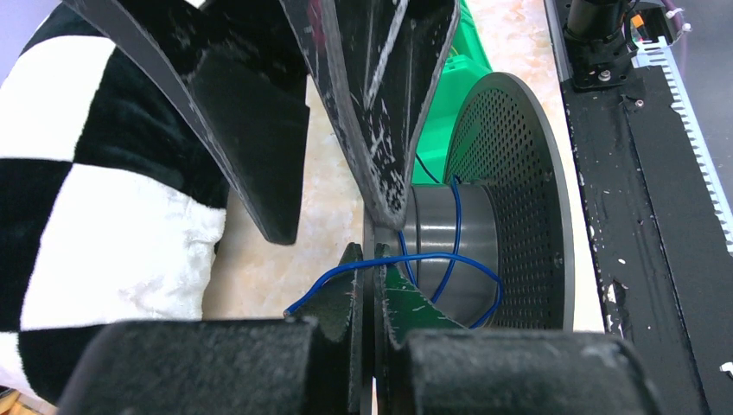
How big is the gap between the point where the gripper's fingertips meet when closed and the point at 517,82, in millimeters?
94

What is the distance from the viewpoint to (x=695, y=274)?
0.347 metres

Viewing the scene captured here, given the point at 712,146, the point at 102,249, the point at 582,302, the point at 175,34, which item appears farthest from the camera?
the point at 712,146

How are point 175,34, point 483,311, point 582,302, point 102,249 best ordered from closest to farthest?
point 175,34 → point 483,311 → point 102,249 → point 582,302

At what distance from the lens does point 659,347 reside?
331 mm

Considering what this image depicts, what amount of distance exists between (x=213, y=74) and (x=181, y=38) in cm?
1.4

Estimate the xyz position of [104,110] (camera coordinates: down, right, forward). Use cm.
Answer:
(-9.6, -26.4, 36.3)

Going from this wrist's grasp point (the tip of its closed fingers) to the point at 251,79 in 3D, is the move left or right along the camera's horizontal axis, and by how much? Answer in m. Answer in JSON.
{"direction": "left", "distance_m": 0.046}

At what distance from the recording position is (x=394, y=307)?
8.7 centimetres

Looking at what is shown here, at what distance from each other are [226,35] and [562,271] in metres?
0.142

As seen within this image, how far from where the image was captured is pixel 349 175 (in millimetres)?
491

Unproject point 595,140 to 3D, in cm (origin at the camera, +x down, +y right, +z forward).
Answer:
(-7.8, 26.0, 43.2)

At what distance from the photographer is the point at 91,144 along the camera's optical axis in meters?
0.350

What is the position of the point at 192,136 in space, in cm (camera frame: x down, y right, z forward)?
(-7.6, -19.3, 39.7)

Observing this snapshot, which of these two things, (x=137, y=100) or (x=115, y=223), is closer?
(x=115, y=223)

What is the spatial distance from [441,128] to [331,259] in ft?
0.719

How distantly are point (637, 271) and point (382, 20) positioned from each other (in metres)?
0.379

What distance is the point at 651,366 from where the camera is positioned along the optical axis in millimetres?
327

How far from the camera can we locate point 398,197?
0.369 ft

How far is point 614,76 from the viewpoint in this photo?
1.486ft

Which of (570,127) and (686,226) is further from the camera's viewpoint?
(570,127)

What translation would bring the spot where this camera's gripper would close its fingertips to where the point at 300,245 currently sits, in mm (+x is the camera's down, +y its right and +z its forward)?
(27, -89, 314)

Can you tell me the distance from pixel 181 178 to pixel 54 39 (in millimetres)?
207

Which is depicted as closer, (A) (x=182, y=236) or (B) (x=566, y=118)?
(A) (x=182, y=236)

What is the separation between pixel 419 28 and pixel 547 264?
0.299ft

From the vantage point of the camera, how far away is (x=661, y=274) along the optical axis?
355mm

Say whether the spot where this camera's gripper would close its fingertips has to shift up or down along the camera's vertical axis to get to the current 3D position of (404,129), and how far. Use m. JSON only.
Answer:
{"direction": "up", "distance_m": 0.044}
